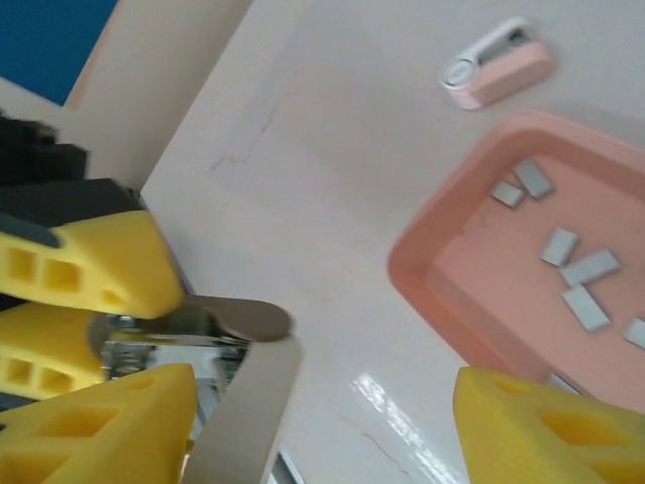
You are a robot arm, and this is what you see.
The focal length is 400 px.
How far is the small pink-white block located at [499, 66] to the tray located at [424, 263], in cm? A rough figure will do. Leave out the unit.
14
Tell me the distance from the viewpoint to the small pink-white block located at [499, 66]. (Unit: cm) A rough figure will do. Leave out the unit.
26
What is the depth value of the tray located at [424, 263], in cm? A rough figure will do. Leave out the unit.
27
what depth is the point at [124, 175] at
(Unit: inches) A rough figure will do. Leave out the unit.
26
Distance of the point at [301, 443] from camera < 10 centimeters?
no
